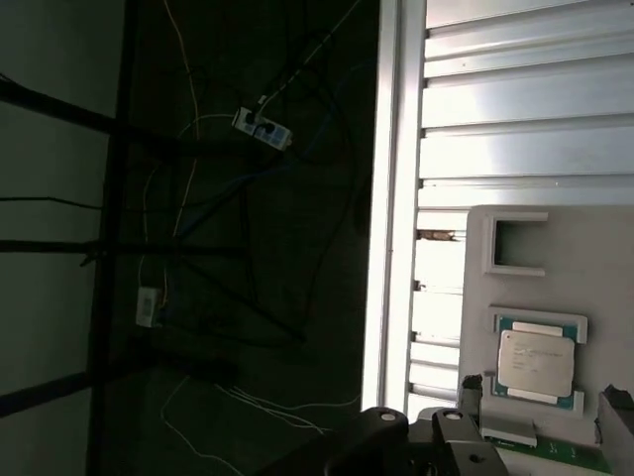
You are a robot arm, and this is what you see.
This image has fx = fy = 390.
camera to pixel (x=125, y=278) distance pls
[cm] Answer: 136.8 cm.
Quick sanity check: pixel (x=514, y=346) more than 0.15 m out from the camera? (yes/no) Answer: Yes.
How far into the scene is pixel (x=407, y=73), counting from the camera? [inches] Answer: 11.4 in.
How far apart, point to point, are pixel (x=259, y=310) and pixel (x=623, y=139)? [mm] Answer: 1027 mm.
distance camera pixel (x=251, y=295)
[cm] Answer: 117.9 cm.
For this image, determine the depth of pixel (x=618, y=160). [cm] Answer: 24.4 cm.
